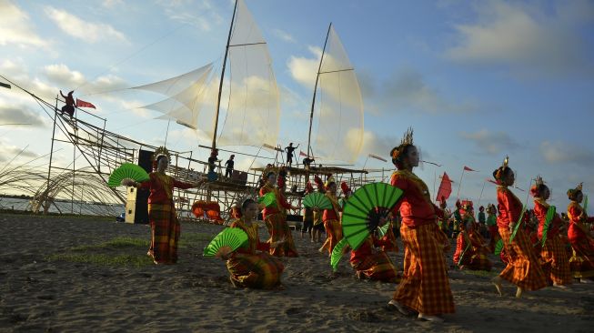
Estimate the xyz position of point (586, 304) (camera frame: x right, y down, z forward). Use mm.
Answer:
(3412, 1626, 5340)

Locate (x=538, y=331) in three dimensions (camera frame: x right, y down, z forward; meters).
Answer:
(2.08, 1.42, 3.89)

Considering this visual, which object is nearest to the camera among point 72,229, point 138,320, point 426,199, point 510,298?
point 138,320

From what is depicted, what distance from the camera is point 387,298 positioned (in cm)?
521

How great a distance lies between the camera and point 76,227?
13141 mm

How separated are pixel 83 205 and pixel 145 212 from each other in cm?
528

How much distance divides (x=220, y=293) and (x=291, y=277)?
1.74 m

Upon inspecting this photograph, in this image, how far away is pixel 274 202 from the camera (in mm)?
9250

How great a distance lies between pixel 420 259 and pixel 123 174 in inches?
197

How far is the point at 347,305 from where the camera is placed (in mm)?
4793

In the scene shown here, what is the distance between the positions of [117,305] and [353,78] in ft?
117

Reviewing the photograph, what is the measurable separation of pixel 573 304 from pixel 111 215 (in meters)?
20.9

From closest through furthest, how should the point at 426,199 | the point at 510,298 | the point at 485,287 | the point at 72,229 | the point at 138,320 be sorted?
the point at 138,320, the point at 426,199, the point at 510,298, the point at 485,287, the point at 72,229

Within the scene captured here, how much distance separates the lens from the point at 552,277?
681cm

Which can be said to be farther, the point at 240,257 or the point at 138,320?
the point at 240,257

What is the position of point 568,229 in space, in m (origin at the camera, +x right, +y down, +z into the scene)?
(4.71, 1.09, 7.84)

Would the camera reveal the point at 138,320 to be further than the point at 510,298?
No

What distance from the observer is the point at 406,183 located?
4.49m

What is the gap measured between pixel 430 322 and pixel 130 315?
8.75ft

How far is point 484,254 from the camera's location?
8.78 m

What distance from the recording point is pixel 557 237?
6.91 metres

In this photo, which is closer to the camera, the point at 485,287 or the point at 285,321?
the point at 285,321

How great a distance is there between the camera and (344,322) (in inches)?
159
